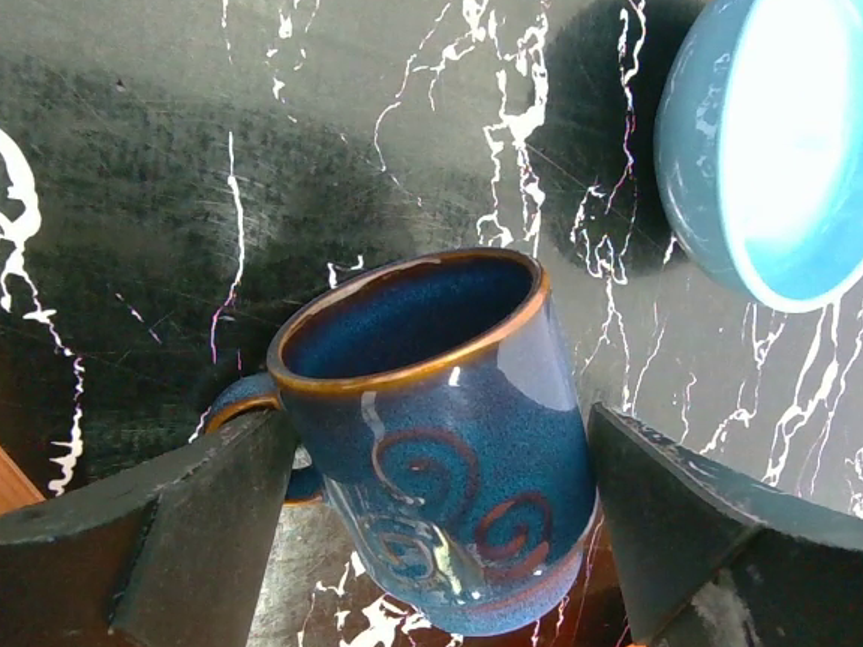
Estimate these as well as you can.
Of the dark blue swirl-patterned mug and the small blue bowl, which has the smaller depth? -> dark blue swirl-patterned mug
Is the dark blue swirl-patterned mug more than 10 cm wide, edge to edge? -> No.
